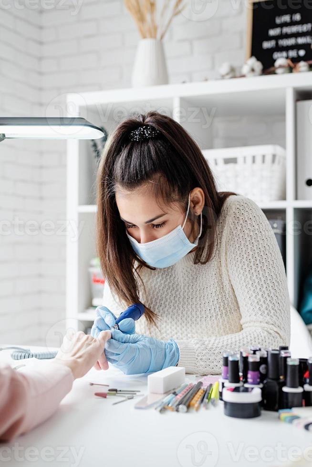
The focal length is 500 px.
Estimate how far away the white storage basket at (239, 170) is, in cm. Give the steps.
Edges: (203, 154), (285, 154)
Physical size ≈ 32.3 cm
Apparent size = 285 - 203 = 82 px
Distance = focal length · physical size / apparent size = 500 · 32.3 / 82 = 197.0 cm
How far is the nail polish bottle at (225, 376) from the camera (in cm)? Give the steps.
Edges: (226, 352), (221, 400)
Physical size ≈ 7.8 cm
Apparent size = √((226 - 221)² + (400 - 352)²) = 48 px
Distance = focal length · physical size / apparent size = 500 · 7.8 / 48 = 81.2 cm
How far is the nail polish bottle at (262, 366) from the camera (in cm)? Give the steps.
Edges: (260, 349), (264, 380)
Physical size ≈ 5.0 cm
Apparent size = √((264 - 260)² + (380 - 349)²) = 31 px
Distance = focal length · physical size / apparent size = 500 · 5.0 / 31 = 80.6 cm
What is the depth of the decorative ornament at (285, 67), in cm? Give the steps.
Edges: (274, 66), (293, 66)
Physical size ≈ 7.9 cm
Apparent size = 293 - 274 = 19 px
Distance = focal length · physical size / apparent size = 500 · 7.9 / 19 = 207.9 cm
